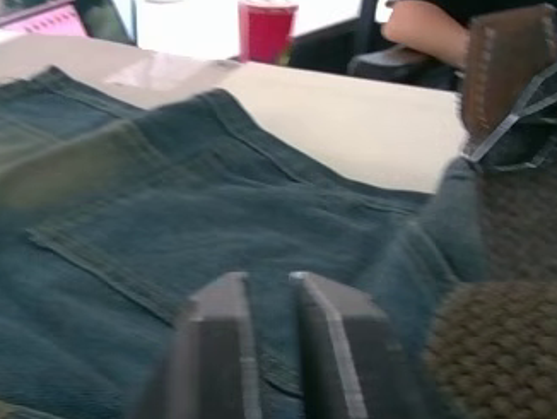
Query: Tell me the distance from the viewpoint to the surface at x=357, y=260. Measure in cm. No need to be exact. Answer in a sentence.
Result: The surface at x=357, y=260 appears at a camera distance of 30 cm.
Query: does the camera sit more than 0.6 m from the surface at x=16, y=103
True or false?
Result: False
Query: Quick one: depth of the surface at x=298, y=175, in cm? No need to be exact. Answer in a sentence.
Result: The camera is separated from the surface at x=298, y=175 by 39 cm.
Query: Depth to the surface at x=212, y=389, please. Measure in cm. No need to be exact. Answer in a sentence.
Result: Measured from the camera, the surface at x=212, y=389 is 7 cm away.
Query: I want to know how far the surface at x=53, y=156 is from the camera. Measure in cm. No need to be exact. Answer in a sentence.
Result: In this image, the depth of the surface at x=53, y=156 is roughly 35 cm.
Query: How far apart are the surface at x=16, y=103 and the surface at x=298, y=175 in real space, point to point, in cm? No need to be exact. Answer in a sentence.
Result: The surface at x=16, y=103 and the surface at x=298, y=175 sit about 21 cm from each other.
